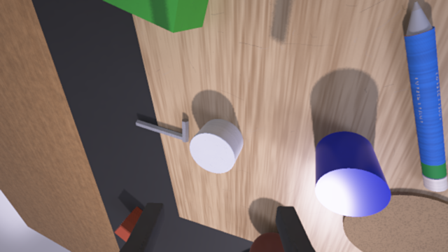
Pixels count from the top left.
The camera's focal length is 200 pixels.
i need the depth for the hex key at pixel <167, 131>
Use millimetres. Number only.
231
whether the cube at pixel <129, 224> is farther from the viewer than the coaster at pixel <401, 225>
yes
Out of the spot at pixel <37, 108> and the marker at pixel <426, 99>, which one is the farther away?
spot at pixel <37, 108>
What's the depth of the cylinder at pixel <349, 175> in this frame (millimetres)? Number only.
131
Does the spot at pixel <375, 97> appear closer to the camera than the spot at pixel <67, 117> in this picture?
yes
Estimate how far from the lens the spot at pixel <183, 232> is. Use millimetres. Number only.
345
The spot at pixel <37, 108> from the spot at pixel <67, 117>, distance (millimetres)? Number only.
383
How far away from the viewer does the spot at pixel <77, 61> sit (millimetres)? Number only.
239
